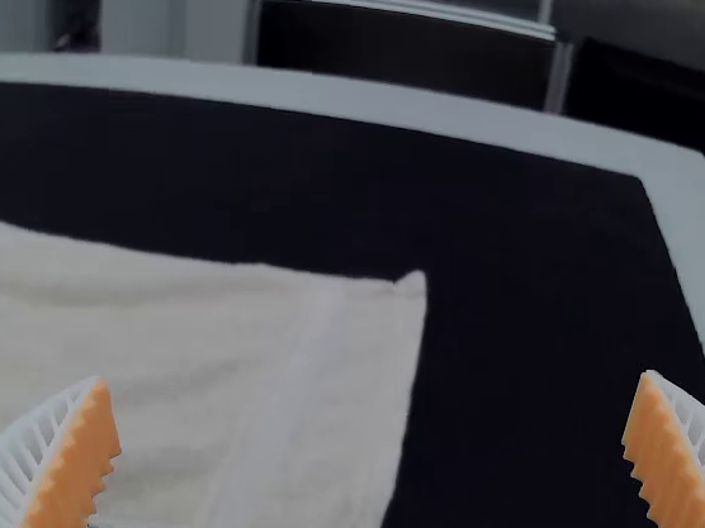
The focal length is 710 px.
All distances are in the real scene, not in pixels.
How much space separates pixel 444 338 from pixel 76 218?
0.334 metres

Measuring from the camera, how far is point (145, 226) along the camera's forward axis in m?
0.576

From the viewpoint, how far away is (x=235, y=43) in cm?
369.8

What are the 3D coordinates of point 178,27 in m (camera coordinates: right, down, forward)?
(-1.009, -1.376, 3.725)

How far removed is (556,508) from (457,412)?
91mm

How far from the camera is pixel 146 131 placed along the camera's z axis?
0.784m

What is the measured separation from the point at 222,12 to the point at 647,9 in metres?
2.450

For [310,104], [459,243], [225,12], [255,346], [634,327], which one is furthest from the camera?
[225,12]

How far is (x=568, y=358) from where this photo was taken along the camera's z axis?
1.547 feet

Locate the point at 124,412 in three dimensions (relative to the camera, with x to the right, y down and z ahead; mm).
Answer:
(-130, 83, 373)

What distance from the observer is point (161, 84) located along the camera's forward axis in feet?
3.303

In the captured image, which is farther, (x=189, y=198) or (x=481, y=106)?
(x=481, y=106)

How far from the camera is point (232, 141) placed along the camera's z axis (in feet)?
2.536

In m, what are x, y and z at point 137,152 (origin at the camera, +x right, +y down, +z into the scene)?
(-0.233, -0.122, 0.722)

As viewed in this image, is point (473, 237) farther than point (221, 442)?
Yes

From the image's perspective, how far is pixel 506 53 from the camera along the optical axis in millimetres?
1537

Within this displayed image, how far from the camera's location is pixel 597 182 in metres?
0.801

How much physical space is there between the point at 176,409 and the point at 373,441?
0.113m

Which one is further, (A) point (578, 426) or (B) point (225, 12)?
(B) point (225, 12)

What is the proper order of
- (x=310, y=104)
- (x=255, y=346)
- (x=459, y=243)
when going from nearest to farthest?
(x=255, y=346), (x=459, y=243), (x=310, y=104)

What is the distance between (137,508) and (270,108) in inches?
26.46

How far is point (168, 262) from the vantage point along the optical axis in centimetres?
52.3

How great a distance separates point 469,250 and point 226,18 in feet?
11.233
